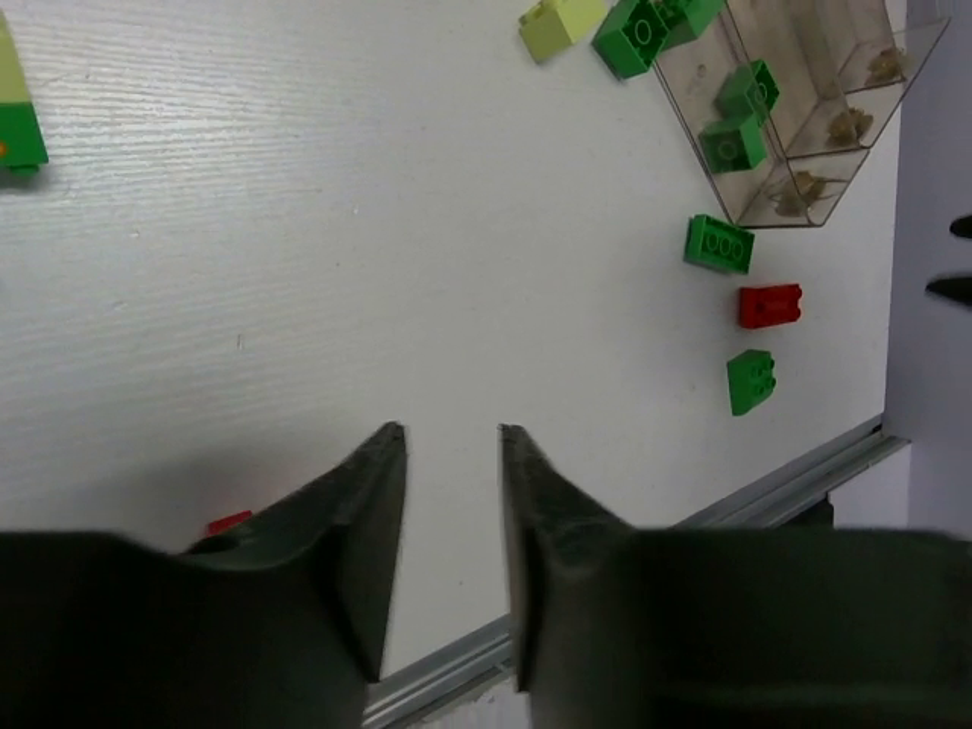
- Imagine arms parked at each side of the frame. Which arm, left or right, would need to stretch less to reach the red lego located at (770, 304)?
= right
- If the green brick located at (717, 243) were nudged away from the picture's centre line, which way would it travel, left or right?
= right
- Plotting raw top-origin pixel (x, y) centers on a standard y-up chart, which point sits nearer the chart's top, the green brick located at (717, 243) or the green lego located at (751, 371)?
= the green lego
